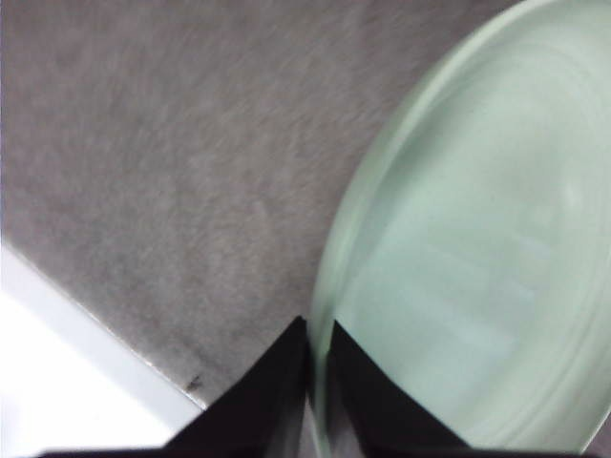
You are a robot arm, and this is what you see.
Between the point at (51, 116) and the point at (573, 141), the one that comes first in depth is the point at (573, 141).
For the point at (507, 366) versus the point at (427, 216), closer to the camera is the point at (427, 216).
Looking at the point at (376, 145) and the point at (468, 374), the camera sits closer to the point at (376, 145).
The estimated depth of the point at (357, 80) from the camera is 20.6 cm.
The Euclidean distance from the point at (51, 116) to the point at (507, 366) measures 22.5 cm.
